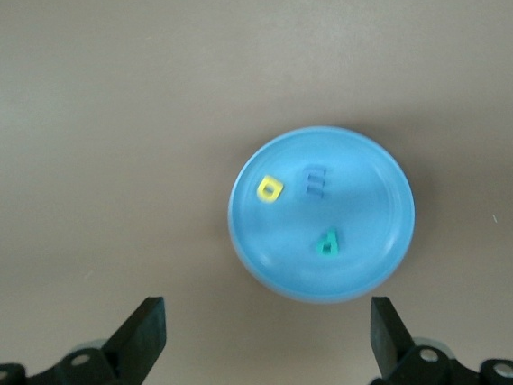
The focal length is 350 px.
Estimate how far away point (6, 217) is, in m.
0.425
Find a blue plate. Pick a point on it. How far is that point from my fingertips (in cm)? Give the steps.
Where the fingertips would meet: at (269, 304), depth: about 16.4 cm
Blue plate: at (321, 206), depth: about 39.1 cm
Forward = object depth - fingertip depth = 39.1 - 16.4 = 22.7 cm
Right of the fingertips: about 4.4 cm
Down from the fingertips: about -2.4 cm
Straight-line distance = sqrt(forward^2 + right^2 + down^2) = sqrt(22.7^2 + 4.4^2 + (-2.4)^2) = 23.2 cm
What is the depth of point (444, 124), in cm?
36.8
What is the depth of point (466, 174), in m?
0.379
